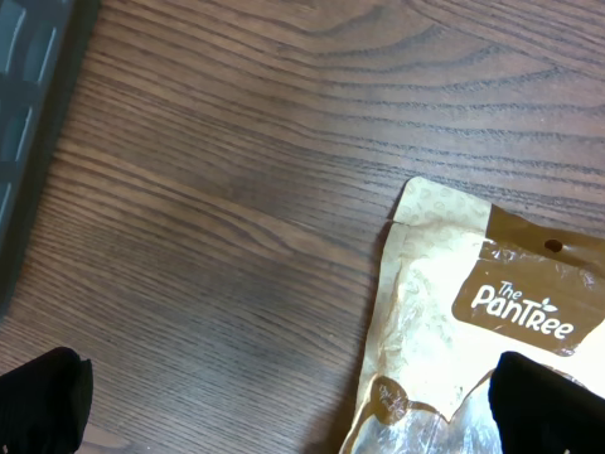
Along the viewing direction, how far away is the spot at pixel (315, 419)? Use millimeters. Answer: 238
what is distance of the spot at pixel (88, 215) to the camera
Use millimeters. Answer: 229
Depth check: which is nearer the camera, the spot at pixel (39, 32) or the spot at pixel (503, 28)? Answer: spot at pixel (39, 32)
Estimate the real-world distance between the spot at pixel (117, 28) and the spot at pixel (236, 25). Use millimeters. Answer: 65
From this vantage point, how far off is the spot at pixel (117, 28)? Use millimeters. Answer: 216
